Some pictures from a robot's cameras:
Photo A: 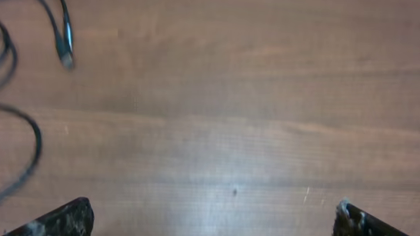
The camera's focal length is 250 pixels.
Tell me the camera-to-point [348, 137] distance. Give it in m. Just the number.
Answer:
0.313
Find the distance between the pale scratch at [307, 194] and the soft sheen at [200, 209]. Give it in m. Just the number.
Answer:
0.121
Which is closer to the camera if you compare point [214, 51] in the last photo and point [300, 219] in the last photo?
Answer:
point [300, 219] in the last photo
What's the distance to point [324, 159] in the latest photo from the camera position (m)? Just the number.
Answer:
0.295
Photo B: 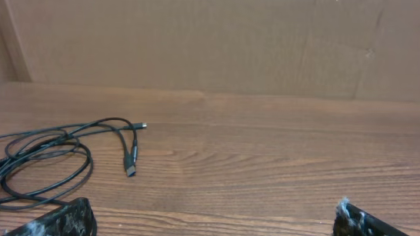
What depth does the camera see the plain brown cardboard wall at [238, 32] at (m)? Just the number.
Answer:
0.557
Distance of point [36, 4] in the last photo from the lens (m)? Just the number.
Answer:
0.568
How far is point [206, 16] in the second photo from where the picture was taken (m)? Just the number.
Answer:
0.548
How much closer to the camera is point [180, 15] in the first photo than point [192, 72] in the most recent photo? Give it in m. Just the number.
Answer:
0.241
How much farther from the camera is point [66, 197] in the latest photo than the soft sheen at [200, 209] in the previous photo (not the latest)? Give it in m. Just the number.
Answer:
0.064
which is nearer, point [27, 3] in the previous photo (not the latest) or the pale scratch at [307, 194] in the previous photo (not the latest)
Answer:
pale scratch at [307, 194] in the previous photo (not the latest)
